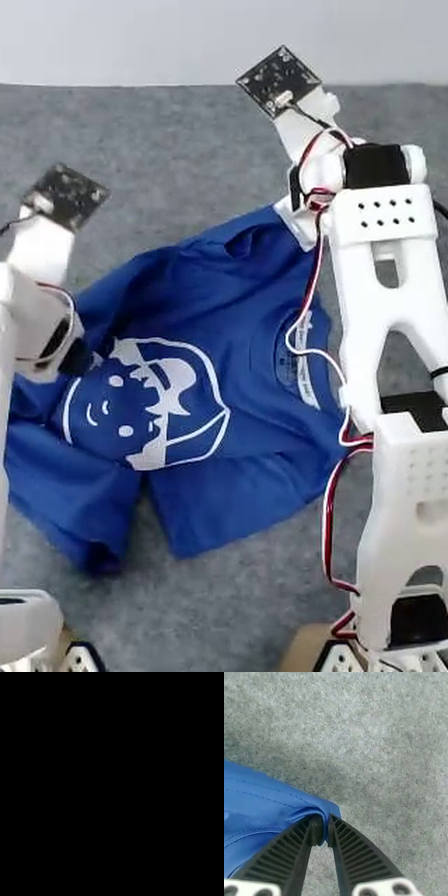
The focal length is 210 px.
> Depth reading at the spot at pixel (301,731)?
around 20.1 centimeters
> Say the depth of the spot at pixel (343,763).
around 21.1 centimeters
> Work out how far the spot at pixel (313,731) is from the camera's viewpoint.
around 20.4 centimeters
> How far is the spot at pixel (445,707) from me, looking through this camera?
around 23.8 centimeters
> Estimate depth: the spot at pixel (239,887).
around 7.1 centimeters
